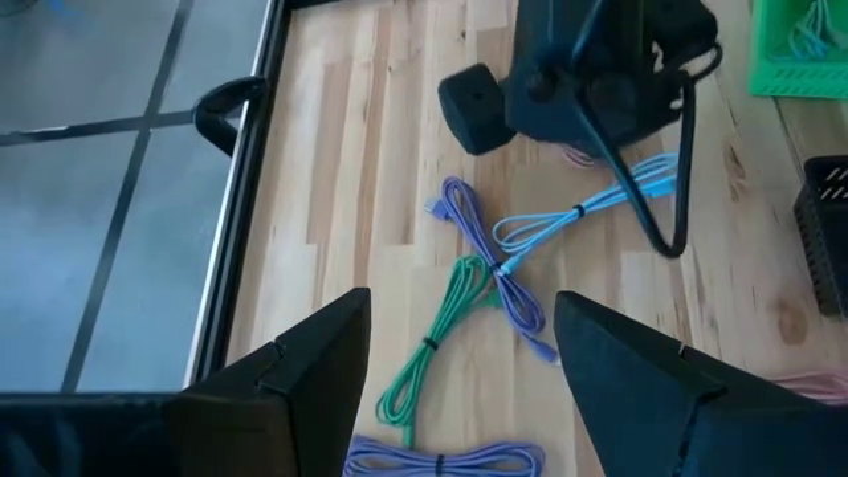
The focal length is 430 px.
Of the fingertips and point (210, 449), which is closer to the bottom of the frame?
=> point (210, 449)
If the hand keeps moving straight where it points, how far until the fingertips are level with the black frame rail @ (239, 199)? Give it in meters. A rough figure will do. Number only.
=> 0.37
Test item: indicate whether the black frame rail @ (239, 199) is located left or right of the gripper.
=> left
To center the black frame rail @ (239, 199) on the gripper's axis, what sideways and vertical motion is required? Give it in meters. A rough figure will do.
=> 0.22 left, 0.06 down
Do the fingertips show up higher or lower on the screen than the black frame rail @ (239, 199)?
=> lower
